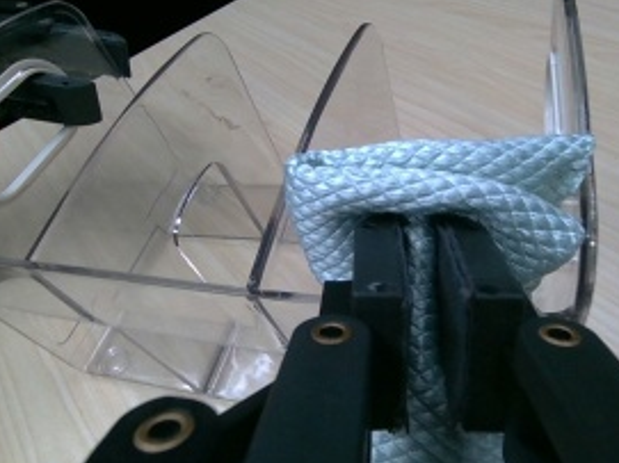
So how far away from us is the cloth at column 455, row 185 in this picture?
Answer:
~3.4 inches
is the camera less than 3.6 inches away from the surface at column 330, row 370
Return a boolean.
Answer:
true
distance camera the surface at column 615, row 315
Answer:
~8.7 inches
